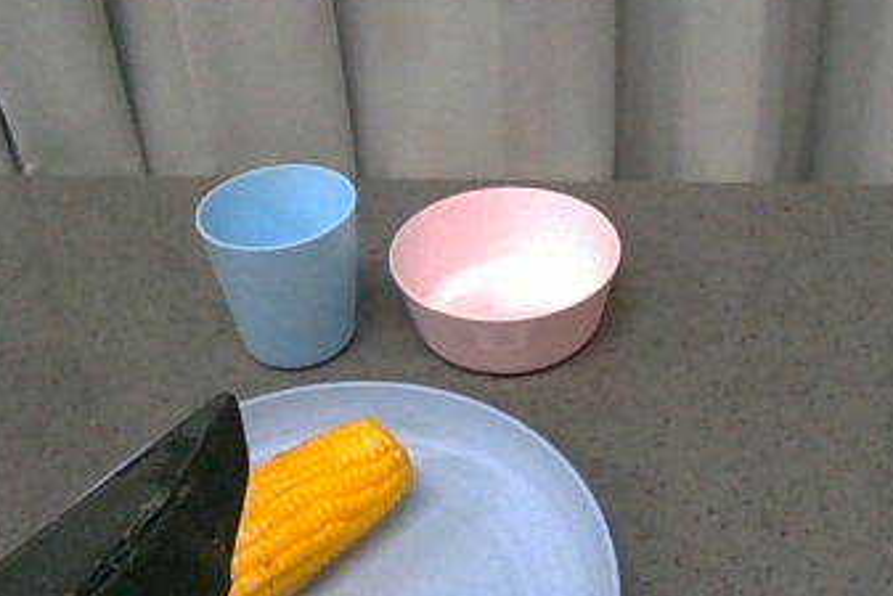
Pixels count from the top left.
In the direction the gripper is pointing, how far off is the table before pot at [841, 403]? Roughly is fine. 31 cm
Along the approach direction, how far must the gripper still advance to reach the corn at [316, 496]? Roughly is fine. 21 cm
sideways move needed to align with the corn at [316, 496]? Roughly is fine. left 11 cm
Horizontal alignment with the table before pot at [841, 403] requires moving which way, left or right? right
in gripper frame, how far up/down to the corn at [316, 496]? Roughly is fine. down 24 cm
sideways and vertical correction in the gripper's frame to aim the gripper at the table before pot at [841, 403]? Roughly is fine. right 12 cm / down 28 cm
